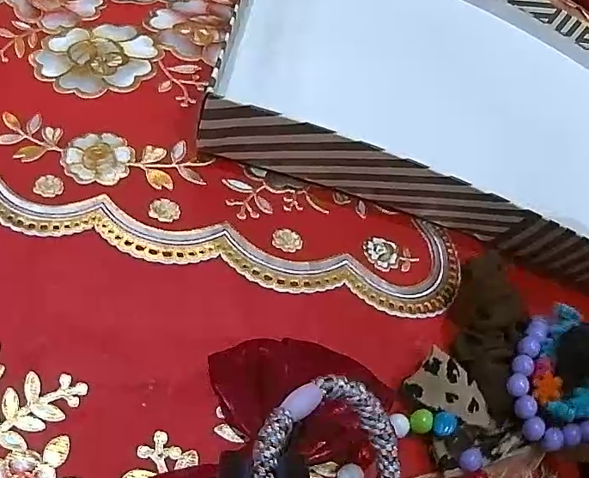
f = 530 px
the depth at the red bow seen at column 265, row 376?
7.1 in.
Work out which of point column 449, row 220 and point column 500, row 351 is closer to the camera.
Point column 500, row 351, it seems.
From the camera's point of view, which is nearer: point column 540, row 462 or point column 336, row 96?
Point column 540, row 462.
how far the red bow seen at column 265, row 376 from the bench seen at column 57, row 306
roughly 3.2 in
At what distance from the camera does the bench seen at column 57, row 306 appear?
It's roughly 7.2 in from the lens.
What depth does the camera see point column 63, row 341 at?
Its depth is about 7.0 in.
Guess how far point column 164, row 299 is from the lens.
7.7 in or so.
